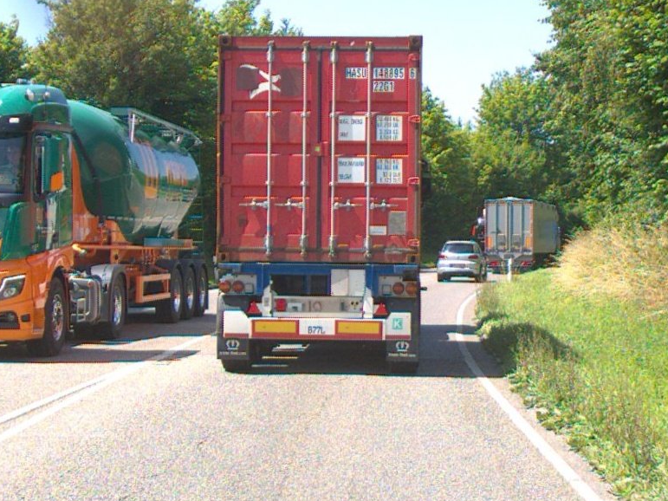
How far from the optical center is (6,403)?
13.3 meters

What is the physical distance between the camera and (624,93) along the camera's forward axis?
2432 centimetres

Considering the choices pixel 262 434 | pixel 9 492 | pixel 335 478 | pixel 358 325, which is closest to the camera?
pixel 9 492

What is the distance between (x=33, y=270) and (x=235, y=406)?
21.3 ft

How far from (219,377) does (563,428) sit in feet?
17.6

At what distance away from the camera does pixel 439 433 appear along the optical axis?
1119 cm

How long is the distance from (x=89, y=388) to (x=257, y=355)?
3467 millimetres

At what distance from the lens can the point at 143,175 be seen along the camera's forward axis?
2432 cm

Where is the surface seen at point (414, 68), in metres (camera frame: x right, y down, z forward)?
(0.91, -1.98, 15.88)

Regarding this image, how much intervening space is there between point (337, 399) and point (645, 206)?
55.8 ft

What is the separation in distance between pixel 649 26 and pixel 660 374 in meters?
10.4

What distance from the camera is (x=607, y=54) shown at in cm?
2421

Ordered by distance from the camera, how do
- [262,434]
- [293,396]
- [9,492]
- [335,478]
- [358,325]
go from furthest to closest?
[358,325]
[293,396]
[262,434]
[335,478]
[9,492]

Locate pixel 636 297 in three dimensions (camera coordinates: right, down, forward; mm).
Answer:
(5599, 836, 25896)

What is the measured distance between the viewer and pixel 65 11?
49.9m

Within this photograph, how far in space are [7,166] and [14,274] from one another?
98.3 inches

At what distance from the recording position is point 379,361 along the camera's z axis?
18032 mm

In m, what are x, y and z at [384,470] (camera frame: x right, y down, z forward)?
(0.34, 1.40, 9.39)

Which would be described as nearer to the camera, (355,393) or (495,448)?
(495,448)

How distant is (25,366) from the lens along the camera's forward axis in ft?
57.1

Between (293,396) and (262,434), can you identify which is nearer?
(262,434)

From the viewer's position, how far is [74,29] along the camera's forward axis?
163 feet

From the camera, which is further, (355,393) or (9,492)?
(355,393)
